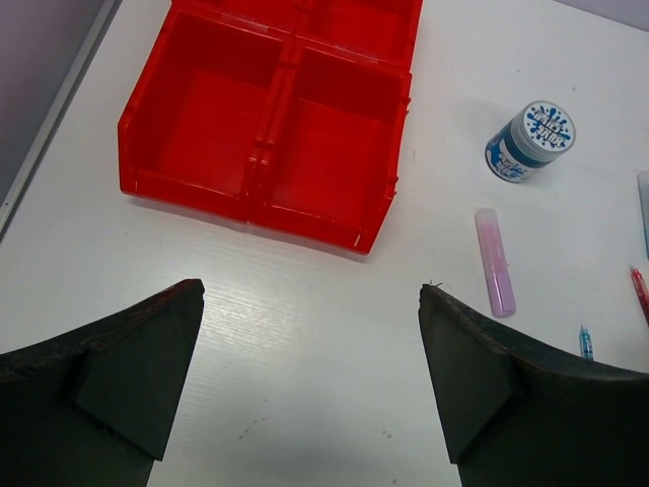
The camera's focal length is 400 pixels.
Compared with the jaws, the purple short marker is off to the right.
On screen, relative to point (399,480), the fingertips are higher.
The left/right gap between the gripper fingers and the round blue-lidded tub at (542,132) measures 22.8 centimetres right.
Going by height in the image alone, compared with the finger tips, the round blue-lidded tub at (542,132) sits higher.
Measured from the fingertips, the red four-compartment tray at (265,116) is 24.2 centimetres away.
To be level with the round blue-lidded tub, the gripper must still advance 26.9 centimetres.
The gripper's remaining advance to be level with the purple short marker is 16.3 centimetres.
